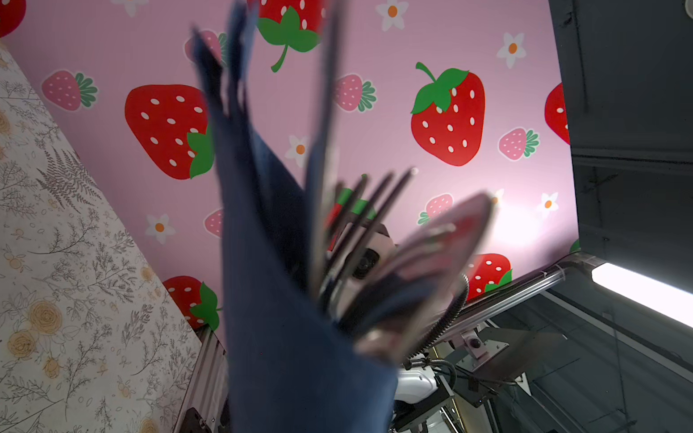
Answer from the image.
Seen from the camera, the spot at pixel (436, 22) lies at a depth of 626 mm.
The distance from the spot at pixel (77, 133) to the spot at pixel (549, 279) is 1106 mm.
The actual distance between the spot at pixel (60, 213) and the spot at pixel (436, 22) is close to 723 mm.
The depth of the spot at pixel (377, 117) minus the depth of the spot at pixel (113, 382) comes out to 290 mm.
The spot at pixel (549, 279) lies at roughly 821 mm from the camera.
